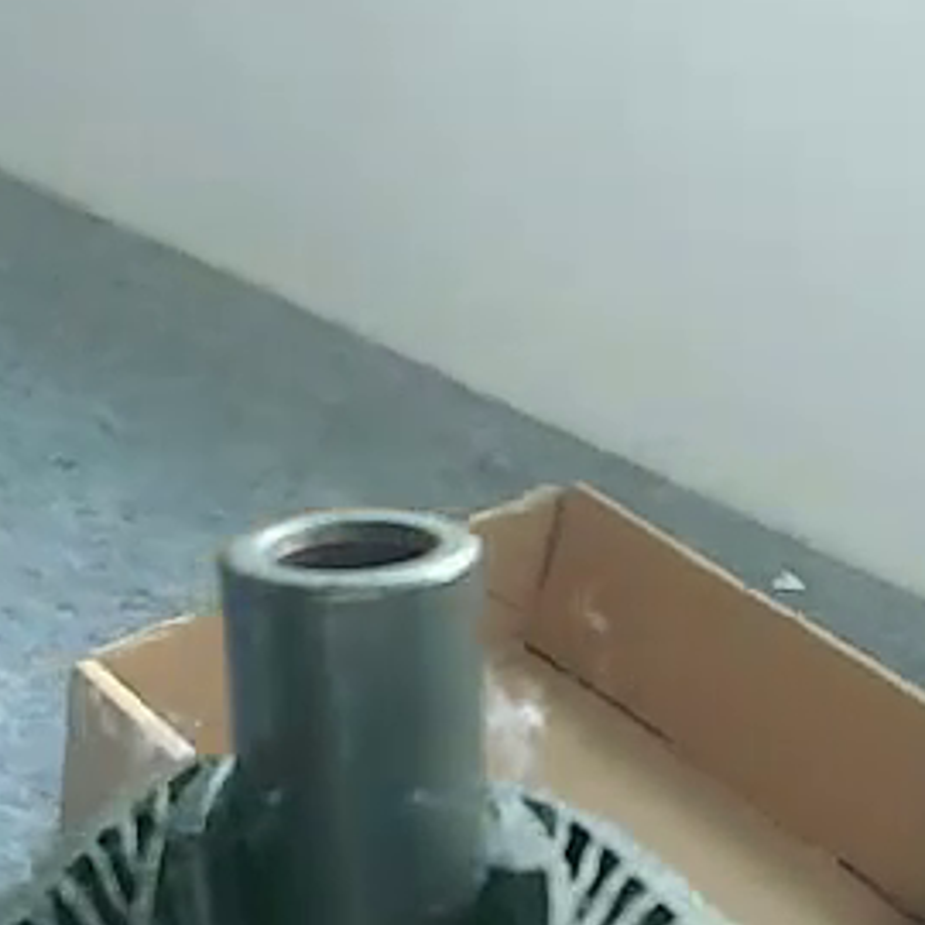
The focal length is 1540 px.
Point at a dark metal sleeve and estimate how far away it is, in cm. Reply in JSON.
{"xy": [351, 608], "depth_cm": 9.9}
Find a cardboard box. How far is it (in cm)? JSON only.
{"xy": [882, 841], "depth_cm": 35.0}
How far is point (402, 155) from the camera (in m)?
0.549
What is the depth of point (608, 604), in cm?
39.0
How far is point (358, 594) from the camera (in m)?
0.099
